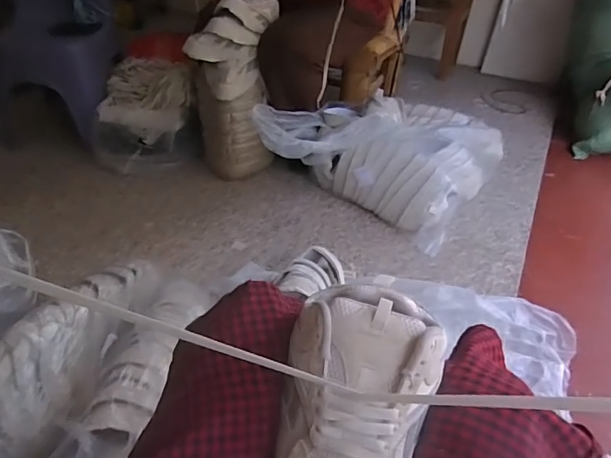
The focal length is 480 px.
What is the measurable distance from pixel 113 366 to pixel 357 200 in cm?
76.8

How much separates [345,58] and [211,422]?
1096 millimetres

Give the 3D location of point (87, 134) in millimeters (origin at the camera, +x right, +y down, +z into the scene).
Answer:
(-644, -280, 1359)

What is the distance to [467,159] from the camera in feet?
4.165

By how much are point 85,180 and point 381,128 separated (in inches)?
32.31

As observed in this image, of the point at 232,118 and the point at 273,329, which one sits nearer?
the point at 273,329

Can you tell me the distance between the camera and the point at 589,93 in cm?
151.9

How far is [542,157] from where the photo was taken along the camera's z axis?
1.518 m

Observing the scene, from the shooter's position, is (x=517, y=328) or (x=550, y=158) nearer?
(x=517, y=328)

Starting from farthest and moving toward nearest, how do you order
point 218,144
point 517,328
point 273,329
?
1. point 218,144
2. point 517,328
3. point 273,329

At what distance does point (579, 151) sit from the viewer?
154.2 cm

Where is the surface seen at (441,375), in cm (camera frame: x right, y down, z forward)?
(11.1, 12.1, 40.5)

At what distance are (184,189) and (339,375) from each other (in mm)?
1010

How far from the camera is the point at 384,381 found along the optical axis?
0.362 meters

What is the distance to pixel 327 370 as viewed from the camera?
0.366 m

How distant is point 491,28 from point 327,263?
4.559 ft

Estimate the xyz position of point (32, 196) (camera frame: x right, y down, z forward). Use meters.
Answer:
(-0.719, -0.085, 1.195)

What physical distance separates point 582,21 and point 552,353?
104.2 cm

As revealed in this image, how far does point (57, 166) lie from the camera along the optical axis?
1.319 meters

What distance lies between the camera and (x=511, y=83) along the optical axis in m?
1.945

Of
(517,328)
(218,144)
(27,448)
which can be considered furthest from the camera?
(218,144)

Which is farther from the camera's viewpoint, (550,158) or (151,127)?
(550,158)

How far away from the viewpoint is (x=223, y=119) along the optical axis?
48.82 inches
